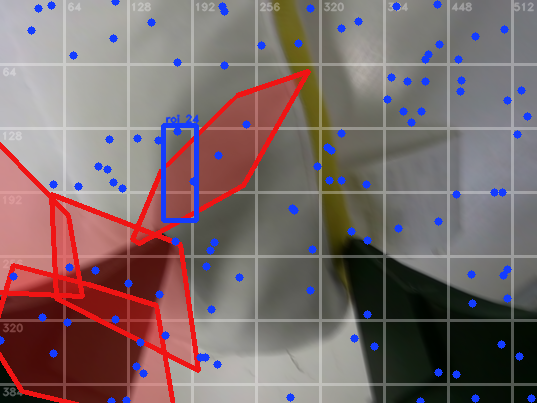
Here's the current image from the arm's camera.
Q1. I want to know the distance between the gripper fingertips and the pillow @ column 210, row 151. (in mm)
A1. 44 mm.

